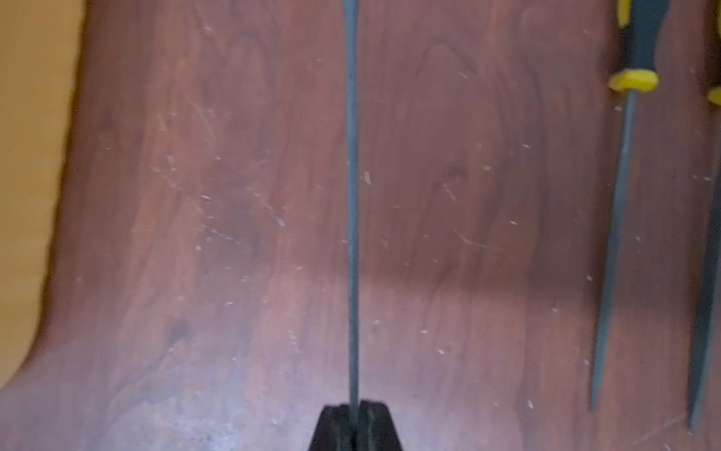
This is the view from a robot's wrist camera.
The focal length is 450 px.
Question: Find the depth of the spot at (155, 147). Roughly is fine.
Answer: Approximately 20 cm

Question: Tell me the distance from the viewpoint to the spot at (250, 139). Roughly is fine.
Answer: Approximately 19 cm

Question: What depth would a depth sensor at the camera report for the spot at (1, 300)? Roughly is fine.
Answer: Approximately 17 cm

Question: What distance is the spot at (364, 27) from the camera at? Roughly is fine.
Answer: Approximately 19 cm

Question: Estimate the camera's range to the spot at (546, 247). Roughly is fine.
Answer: Approximately 18 cm

